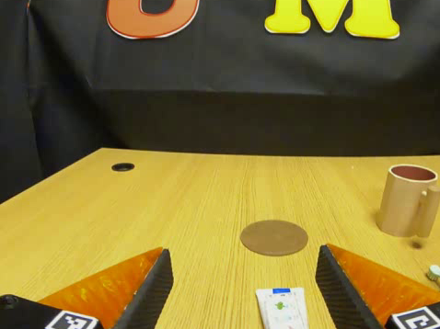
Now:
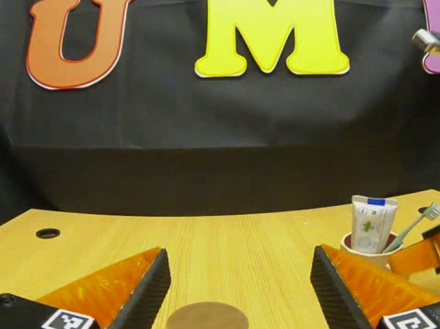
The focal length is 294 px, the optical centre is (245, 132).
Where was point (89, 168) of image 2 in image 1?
[165, 109]
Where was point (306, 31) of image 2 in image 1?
[363, 0]
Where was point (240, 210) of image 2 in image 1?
[296, 152]
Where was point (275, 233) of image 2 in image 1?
[327, 173]
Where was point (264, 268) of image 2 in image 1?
[317, 195]
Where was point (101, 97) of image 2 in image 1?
[178, 46]
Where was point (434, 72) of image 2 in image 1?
out of view
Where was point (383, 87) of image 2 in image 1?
[427, 54]
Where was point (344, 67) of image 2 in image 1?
[395, 33]
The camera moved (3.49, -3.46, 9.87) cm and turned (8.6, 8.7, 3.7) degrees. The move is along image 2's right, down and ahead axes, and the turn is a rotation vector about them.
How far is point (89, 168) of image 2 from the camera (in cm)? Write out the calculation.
In image 1: (165, 109)
Lens distortion: too large to triangulate
Depth by eye ~ 58.2 cm
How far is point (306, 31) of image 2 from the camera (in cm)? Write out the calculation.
In image 1: (363, 0)
Lens distortion: too large to triangulate
Depth by eye ~ 62.1 cm
